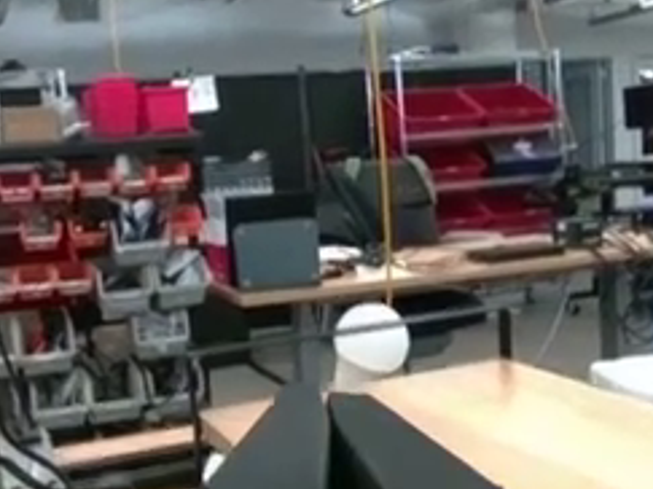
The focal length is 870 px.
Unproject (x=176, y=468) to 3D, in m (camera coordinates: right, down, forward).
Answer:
(-0.134, 0.198, 0.749)

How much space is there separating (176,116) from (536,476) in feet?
6.750

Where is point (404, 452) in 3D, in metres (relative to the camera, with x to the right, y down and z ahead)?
(0.007, 0.020, 0.085)

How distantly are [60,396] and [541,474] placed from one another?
2051 mm

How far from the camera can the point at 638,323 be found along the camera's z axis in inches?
124.36

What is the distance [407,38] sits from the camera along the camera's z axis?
15.100ft

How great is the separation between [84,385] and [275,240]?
2.078 feet

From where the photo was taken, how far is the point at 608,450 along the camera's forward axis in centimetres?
36.7

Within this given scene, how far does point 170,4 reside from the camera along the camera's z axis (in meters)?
4.348

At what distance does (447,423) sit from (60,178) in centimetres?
192.1

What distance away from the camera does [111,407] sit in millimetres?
2217

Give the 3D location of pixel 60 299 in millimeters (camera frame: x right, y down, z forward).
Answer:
(-693, 144, 2194)

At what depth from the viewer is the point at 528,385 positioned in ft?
1.553

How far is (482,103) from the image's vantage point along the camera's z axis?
432.1 cm

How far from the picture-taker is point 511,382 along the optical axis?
18.99 inches

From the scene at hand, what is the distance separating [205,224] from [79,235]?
358 mm

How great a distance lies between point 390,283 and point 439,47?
2576mm

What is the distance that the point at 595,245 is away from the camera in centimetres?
279.7
